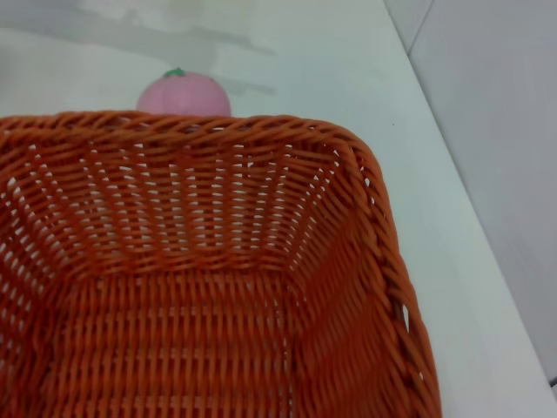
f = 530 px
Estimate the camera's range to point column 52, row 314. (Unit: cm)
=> 32.1 cm
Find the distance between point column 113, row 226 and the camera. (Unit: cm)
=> 32.4 cm
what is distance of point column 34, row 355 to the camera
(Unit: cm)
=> 30.1 cm
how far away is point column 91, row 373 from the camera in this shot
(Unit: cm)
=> 30.4 cm
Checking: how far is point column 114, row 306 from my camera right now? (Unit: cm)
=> 33.2 cm
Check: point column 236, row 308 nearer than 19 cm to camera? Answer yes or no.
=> no
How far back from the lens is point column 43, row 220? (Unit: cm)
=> 30.6 cm
